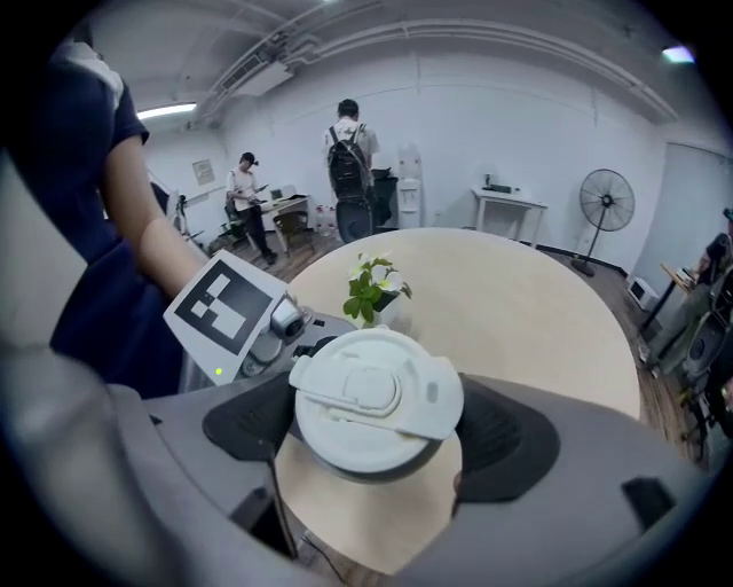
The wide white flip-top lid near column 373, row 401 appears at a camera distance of 3 inches.
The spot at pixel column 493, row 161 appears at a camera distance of 61 inches.
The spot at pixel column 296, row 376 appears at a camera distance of 3 inches.
